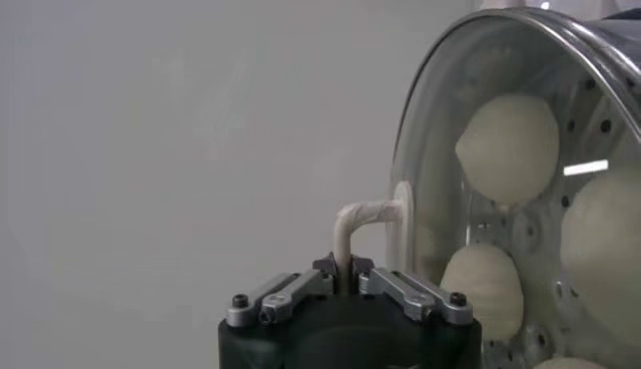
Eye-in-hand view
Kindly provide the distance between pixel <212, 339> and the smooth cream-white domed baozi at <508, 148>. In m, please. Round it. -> about 0.49 m
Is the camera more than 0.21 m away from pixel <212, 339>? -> yes
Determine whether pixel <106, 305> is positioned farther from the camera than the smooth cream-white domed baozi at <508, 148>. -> yes
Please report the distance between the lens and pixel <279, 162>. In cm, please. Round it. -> about 55 cm
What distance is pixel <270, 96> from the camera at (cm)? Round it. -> about 56 cm
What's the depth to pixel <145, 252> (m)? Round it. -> about 0.51 m
